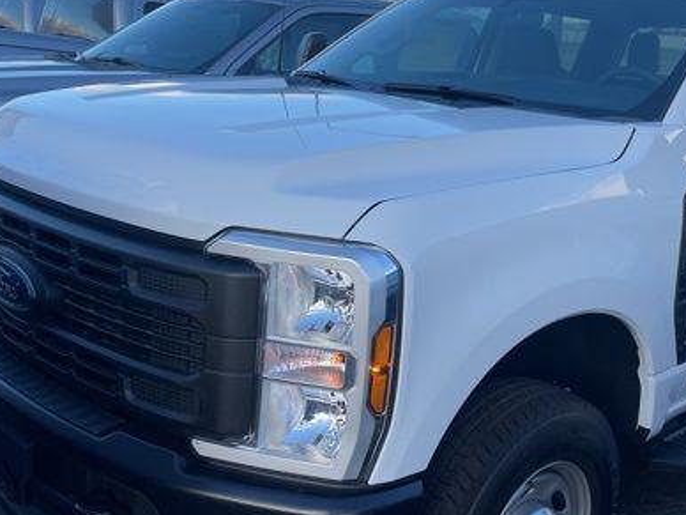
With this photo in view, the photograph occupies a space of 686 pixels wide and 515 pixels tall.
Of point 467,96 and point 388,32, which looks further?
point 388,32

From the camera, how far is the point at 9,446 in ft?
8.13

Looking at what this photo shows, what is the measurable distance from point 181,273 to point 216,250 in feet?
0.30

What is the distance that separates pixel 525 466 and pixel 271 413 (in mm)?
726

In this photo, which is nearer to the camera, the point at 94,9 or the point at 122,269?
the point at 122,269

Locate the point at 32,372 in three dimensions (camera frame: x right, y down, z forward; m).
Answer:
(-0.80, 0.30, 2.61)

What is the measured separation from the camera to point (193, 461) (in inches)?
84.3

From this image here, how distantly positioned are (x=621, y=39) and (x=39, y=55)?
5444 millimetres

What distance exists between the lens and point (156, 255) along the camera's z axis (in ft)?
6.93

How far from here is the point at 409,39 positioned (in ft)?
12.5

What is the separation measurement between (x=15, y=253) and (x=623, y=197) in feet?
5.21

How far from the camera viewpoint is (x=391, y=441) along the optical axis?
2.06 meters

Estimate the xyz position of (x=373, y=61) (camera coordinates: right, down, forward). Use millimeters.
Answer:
(120, -755, 3753)

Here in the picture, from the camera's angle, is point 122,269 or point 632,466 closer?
point 122,269

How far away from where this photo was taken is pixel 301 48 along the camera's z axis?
572 centimetres

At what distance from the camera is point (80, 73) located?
560 cm

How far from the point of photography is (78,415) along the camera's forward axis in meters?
2.37

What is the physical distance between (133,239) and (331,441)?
628 mm

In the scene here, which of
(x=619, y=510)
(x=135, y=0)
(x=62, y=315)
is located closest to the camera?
(x=62, y=315)

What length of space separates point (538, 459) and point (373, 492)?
1.88 feet

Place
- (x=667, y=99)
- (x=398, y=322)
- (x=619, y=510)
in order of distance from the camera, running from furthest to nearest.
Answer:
(x=619, y=510) → (x=667, y=99) → (x=398, y=322)

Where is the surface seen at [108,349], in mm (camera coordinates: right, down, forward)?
(-536, 211, 2290)

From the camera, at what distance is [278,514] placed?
202 centimetres
